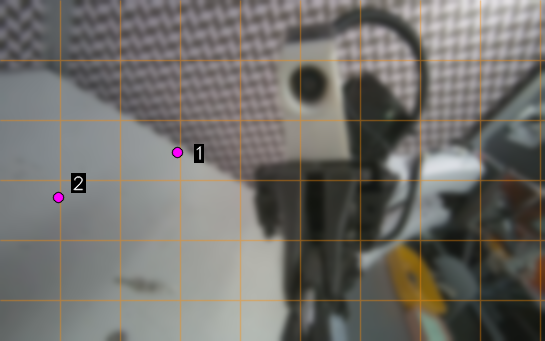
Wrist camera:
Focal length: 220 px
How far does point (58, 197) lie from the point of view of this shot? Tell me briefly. The distance between the lens and point (58, 197) is 15.4 inches.
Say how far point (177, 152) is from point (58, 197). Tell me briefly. The distance of point (177, 152) from point (58, 197) is about 10.2 inches.
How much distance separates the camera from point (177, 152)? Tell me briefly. The estimated depth of point (177, 152) from the camera is 24.5 inches.
